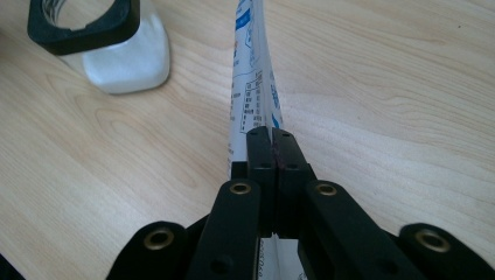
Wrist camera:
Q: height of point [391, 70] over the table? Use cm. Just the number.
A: 0.0
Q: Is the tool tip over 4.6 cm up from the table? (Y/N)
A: Y
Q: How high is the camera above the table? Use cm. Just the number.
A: 20.8
